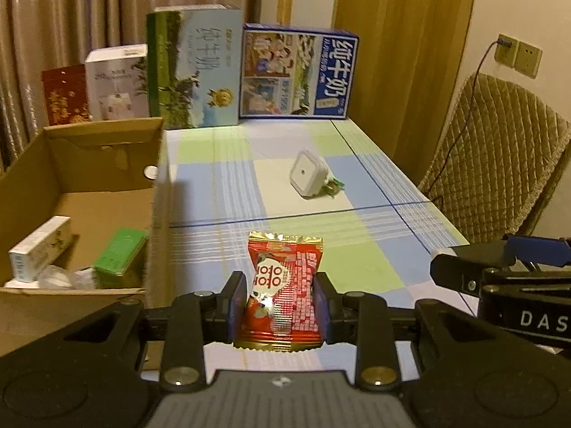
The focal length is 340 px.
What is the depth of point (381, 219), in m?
0.55
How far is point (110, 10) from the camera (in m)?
1.24
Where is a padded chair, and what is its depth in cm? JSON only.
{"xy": [498, 164], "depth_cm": 83.7}
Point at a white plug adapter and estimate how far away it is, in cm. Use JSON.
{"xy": [308, 173], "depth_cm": 56.5}
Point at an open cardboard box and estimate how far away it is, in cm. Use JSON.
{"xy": [64, 182], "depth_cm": 50.1}
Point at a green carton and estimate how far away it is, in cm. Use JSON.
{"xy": [120, 252], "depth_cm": 27.0}
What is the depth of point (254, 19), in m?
1.51
